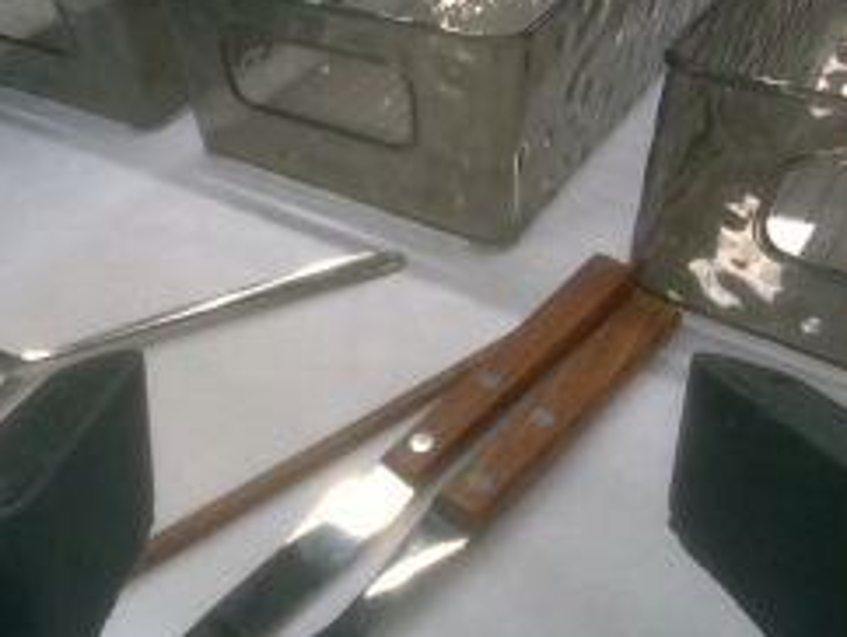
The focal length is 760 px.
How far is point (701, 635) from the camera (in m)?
0.17
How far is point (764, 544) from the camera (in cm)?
8.3
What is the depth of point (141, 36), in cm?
32.2
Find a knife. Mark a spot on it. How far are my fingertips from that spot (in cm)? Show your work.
Where the fingertips would meet: pixel (402, 387), depth ≈ 11.2 cm
Knife: pixel (362, 505), depth ≈ 19.9 cm
Ahead = object depth - fingertip depth = 19.9 - 11.2 = 8.7 cm
Right of the fingertips ≈ -0.4 cm
Down from the fingertips ≈ 3.6 cm
Straight-line distance = √(ahead² + right² + down²) = √(8.7² + (-0.4)² + 3.6²) = 9.4 cm
